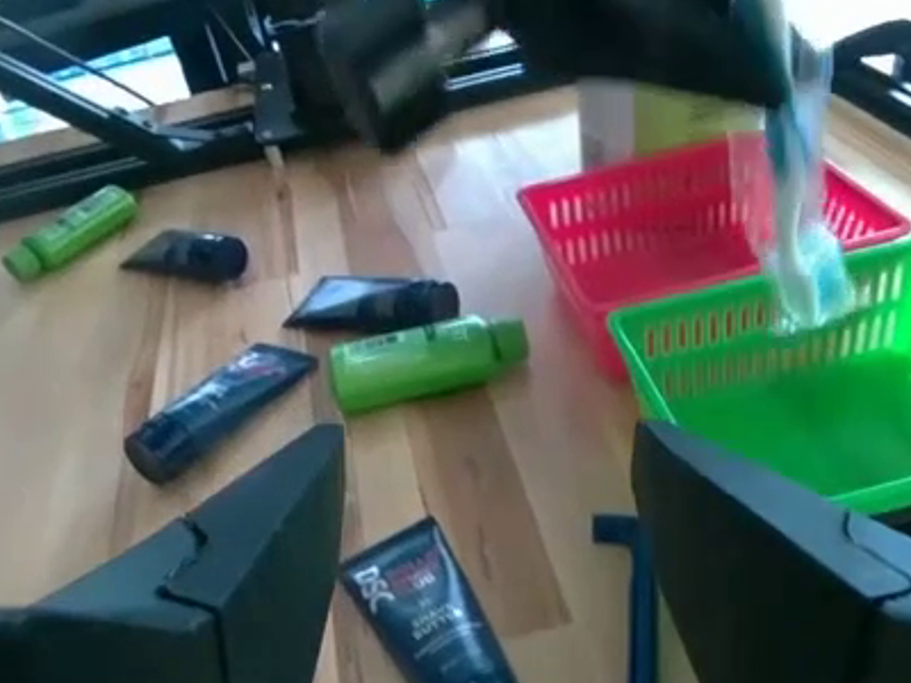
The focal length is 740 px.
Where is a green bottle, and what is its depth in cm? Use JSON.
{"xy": [445, 356], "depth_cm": 35.5}
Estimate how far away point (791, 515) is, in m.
0.074
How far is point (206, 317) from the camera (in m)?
0.446
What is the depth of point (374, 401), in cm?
35.7
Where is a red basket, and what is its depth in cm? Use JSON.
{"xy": [641, 219], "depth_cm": 41.1}
